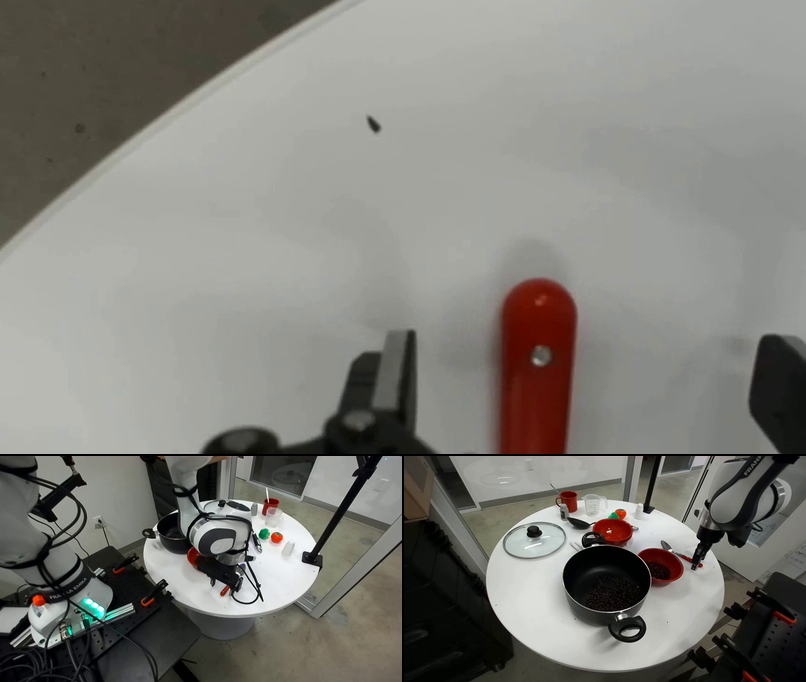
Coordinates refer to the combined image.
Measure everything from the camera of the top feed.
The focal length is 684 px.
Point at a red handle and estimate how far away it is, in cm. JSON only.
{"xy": [537, 397], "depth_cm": 16.2}
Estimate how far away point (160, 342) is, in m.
0.169
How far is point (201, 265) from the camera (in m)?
0.165
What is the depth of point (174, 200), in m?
0.162
